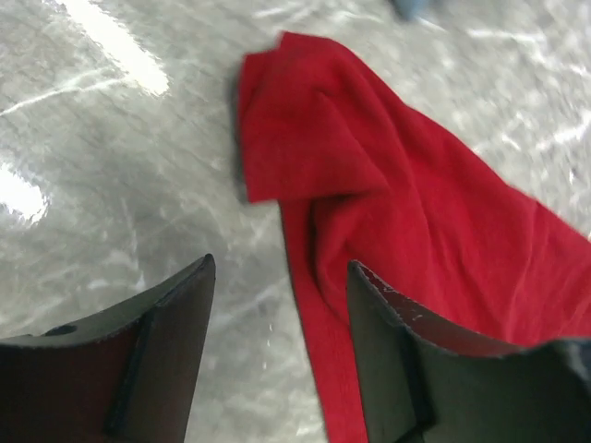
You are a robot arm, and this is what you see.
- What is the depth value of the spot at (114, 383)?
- 68 millimetres
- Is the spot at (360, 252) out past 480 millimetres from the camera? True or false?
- false
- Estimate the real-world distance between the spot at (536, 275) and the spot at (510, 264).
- 68 millimetres
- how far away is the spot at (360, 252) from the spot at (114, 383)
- 160 millimetres
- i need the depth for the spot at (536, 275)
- 338 millimetres
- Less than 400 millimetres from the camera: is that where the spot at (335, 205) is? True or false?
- true
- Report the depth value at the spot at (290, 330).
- 225 millimetres
